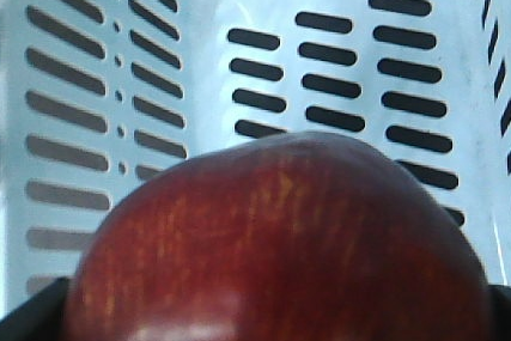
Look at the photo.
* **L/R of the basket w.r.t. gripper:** left
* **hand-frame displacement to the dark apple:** left by 0.2 centimetres, then up by 2.5 centimetres, then back by 3.3 centimetres
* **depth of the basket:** 26.9 centimetres
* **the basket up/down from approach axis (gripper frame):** up by 3.3 centimetres
